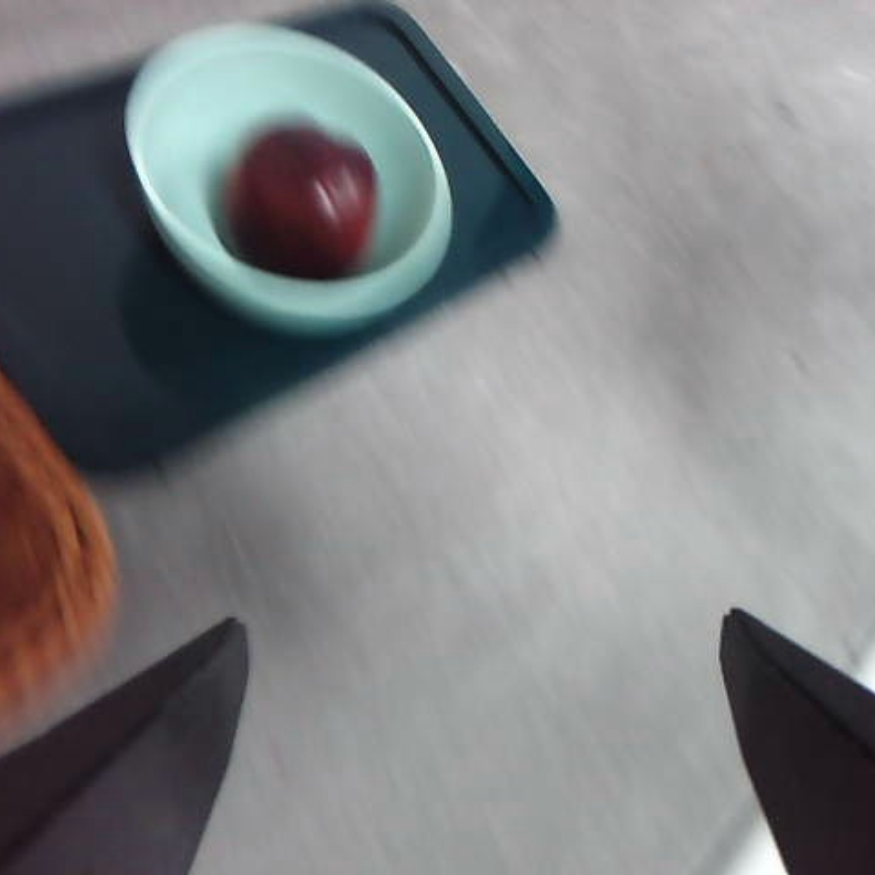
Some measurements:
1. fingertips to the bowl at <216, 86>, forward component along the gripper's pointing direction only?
To be level with the bowl at <216, 86>, the gripper must still advance 10.4 in.
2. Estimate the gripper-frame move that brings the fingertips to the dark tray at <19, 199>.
From the current fingertip position, the dark tray at <19, 199> is reached by moving 7.4 in left, 1.7 in up and 9.4 in forward.
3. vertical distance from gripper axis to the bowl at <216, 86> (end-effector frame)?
On the wrist cam picture, the bowl at <216, 86> is away from where the fingers aim, vertically, by 3.4 in up.
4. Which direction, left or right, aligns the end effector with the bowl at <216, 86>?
Relative to the gripper, the bowl at <216, 86> is on the left.
